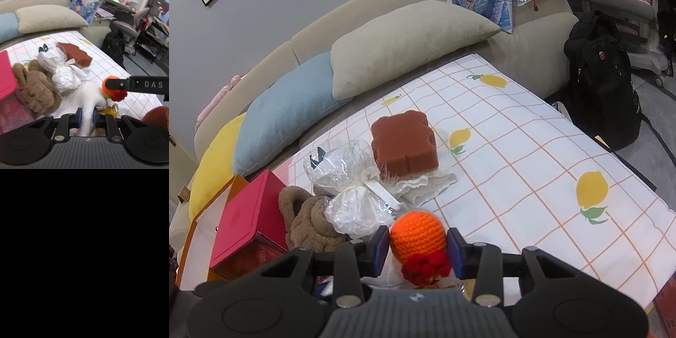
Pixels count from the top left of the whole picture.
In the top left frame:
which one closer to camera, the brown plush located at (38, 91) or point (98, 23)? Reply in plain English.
Between the brown plush located at (38, 91) and point (98, 23), the one that comes first in depth is the brown plush located at (38, 91).
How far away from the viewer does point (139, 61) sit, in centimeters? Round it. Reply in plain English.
In this image, the depth of point (139, 61) is roughly 135 centimeters.
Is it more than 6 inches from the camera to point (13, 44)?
yes
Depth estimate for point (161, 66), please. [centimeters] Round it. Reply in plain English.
From where the picture was taken, point (161, 66) is about 147 centimeters away.
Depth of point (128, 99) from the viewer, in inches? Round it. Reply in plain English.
Point (128, 99) sits 11 inches from the camera.
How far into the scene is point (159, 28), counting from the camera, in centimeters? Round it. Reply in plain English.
Point (159, 28) lies at roughly 104 centimeters from the camera.
